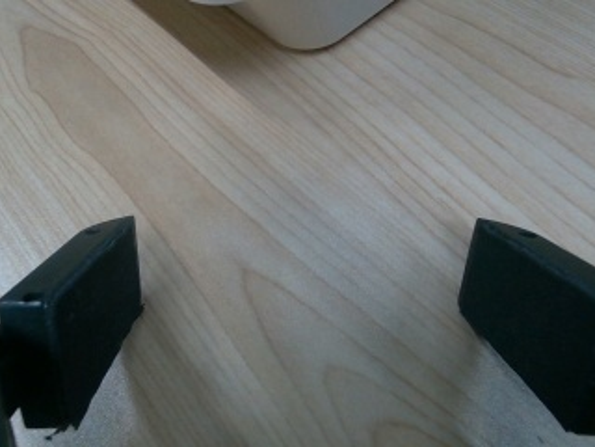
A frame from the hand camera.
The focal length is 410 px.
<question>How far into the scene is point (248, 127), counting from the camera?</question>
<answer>12.6 cm</answer>
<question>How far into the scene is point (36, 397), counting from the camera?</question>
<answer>5.9 cm</answer>
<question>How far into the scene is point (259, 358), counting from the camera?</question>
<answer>9.4 cm</answer>
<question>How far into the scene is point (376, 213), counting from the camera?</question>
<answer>11.5 cm</answer>
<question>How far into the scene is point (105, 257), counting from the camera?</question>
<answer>7.0 cm</answer>
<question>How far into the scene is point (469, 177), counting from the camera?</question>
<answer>12.3 cm</answer>
